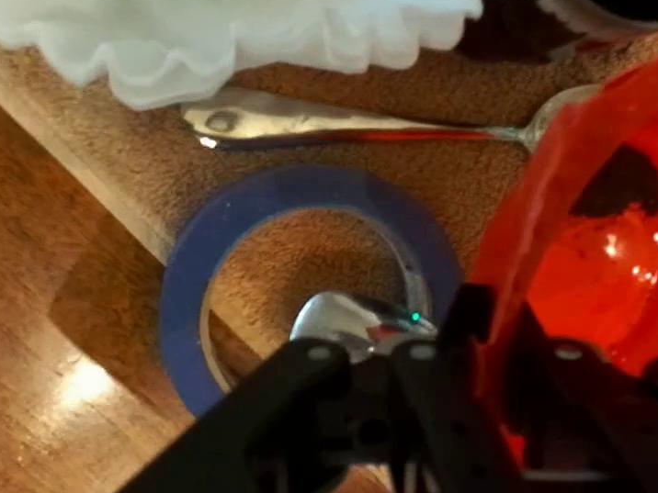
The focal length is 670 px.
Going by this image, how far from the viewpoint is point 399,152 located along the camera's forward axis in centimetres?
26.1

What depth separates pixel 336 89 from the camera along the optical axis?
0.831 feet

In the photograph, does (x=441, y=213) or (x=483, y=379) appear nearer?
(x=483, y=379)

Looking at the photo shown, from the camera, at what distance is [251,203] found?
0.222 m

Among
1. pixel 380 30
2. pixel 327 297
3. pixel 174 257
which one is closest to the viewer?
pixel 380 30

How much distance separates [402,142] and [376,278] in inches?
2.11

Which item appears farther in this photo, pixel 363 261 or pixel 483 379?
pixel 363 261

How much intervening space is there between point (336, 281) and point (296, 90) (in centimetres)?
7.3

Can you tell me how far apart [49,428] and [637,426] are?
20.8 cm

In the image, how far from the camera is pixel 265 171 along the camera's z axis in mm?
227

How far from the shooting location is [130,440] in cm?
24.9

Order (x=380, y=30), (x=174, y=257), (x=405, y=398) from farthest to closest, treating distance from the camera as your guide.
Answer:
1. (x=174, y=257)
2. (x=380, y=30)
3. (x=405, y=398)

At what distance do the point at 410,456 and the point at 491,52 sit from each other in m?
0.177

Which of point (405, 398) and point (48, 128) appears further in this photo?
point (48, 128)

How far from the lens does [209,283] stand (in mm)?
221

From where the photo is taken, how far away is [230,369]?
0.823ft

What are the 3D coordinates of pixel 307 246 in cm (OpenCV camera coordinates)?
(-0.8, 0.0, 25.3)

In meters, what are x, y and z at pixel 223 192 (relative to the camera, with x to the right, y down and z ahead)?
(-0.034, -0.018, 0.223)

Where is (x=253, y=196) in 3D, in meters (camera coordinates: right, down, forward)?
(-0.025, -0.017, 0.222)

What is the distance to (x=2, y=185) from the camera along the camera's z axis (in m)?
0.231

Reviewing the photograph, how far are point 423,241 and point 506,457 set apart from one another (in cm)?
15.4

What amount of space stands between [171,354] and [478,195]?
0.134 meters

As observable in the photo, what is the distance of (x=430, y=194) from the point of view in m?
0.265
